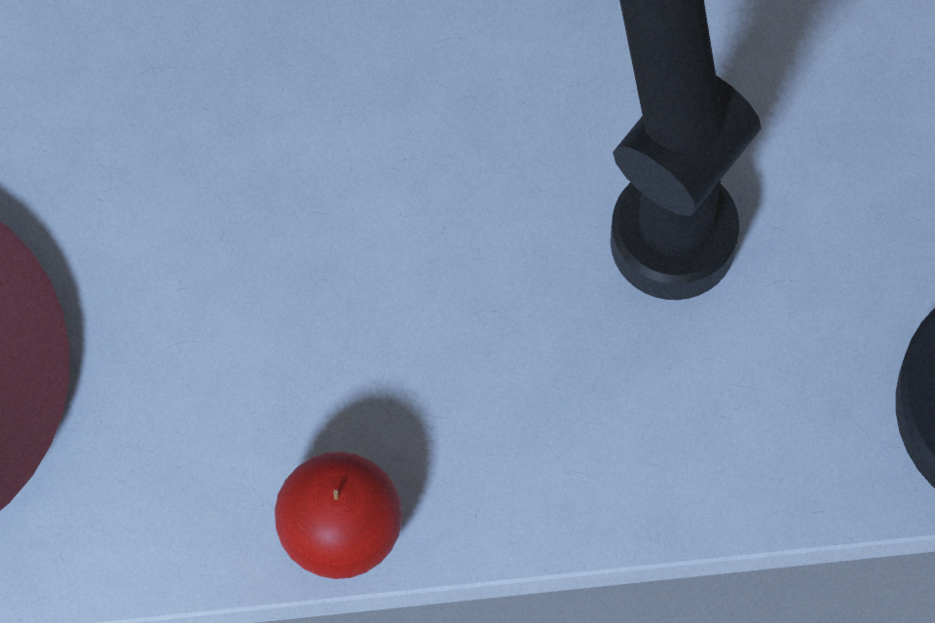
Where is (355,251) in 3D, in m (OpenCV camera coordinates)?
(-0.067, -0.036, 2.293)

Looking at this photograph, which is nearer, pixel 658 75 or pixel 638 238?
pixel 658 75

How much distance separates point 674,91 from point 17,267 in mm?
445

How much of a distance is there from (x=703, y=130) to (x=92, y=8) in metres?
0.446

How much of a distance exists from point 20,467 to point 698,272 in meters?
0.412

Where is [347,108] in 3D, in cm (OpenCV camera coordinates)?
(-7.3, -12.3, 232.6)

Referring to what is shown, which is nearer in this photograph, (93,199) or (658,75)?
(658,75)

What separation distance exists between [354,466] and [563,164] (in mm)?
252

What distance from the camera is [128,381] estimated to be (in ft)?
7.431

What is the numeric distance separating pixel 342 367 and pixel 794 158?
30.2 centimetres

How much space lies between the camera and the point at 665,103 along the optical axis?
206.6 centimetres

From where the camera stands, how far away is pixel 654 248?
225.6 cm

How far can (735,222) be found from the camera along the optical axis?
7.428 ft

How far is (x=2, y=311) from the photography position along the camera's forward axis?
2269 millimetres

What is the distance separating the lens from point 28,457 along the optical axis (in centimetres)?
222.8

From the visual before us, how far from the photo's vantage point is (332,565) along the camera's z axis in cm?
217.6

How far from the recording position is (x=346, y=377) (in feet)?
7.433

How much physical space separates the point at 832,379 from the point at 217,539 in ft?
1.227

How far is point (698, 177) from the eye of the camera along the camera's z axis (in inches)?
83.45

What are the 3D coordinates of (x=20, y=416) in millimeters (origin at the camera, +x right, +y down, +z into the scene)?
(-261, 61, 2243)
